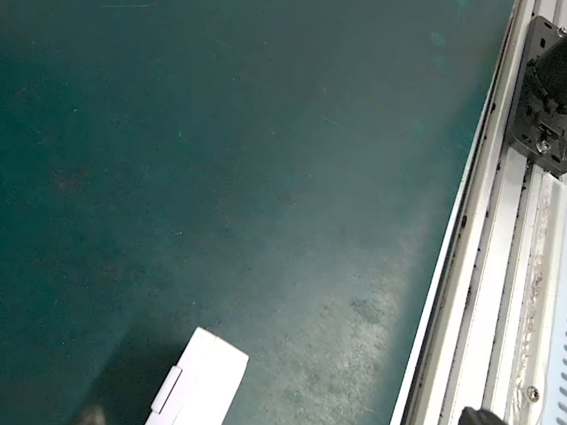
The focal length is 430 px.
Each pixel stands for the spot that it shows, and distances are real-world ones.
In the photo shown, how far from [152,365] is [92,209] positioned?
97 mm

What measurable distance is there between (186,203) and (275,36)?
168mm

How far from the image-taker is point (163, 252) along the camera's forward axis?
0.28 m

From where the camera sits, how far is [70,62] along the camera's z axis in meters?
0.30

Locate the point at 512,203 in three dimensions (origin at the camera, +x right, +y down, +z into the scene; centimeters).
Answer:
(20.8, -0.8, 39.1)

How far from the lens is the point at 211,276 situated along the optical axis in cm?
28.4

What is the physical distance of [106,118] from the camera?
0.975 feet

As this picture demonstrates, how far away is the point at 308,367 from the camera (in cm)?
28.5

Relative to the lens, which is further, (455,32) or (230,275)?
(455,32)

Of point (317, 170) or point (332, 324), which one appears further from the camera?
point (317, 170)

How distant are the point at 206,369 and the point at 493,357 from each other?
0.765ft

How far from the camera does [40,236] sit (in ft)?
0.85

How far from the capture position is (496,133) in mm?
412

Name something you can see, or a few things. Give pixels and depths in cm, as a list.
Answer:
- white square clock (192,416): 20.2 cm

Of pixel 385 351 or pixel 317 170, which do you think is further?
pixel 317 170

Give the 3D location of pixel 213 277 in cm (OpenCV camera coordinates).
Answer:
(-4.6, 3.9, 28.5)

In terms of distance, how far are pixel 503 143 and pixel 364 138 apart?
155mm

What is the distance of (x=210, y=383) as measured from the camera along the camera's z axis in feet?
0.69
